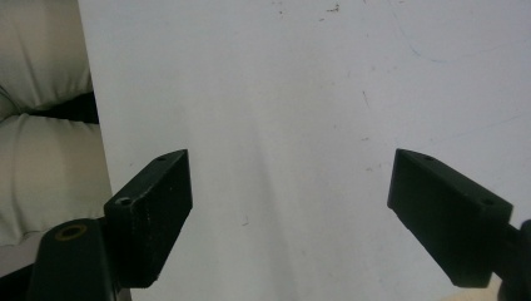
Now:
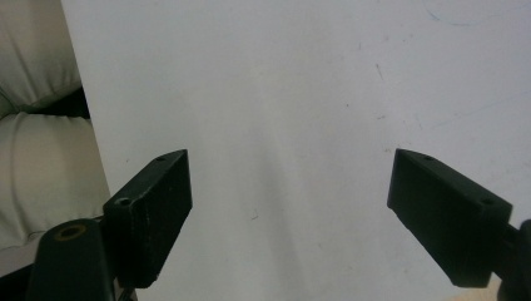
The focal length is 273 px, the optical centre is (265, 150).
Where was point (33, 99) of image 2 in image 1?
[36, 103]
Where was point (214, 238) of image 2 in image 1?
[208, 243]
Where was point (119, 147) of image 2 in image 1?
[124, 153]
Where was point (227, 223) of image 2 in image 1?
[220, 229]
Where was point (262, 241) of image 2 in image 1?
[252, 247]
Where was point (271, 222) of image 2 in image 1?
[261, 230]
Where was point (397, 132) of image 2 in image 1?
[379, 152]
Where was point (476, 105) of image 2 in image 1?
[450, 132]
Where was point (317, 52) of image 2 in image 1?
[310, 77]
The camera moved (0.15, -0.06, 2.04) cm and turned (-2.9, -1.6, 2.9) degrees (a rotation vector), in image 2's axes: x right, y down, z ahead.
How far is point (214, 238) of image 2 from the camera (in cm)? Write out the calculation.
Same point in image 1: (208, 243)
Lens distortion: small
Corrected for the turn = (208, 243) rotated by (2.9, 1.6, -2.9) degrees = (221, 230)
Disparity in y = 230 - 238 = -8 px, too small to triangulate
Depth by eye ≈ 20.4 cm
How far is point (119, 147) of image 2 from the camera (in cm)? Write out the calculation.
Same point in image 1: (124, 153)
Lens distortion: small
Corrected for the turn = (124, 153) rotated by (2.9, 1.6, -2.9) degrees = (133, 146)
Disparity in x = 133 - 119 = 14 px
Pixels from centre = 133 - 265 = -132 px
Depth = (focal length * move right - pixels from centre * move ahead) / disparity = (273 * 0.15 - (-132) * 2.04) / 14 = (40.95 - (-269.28)) / 14 = 310.23 / 14 = 22.2 cm
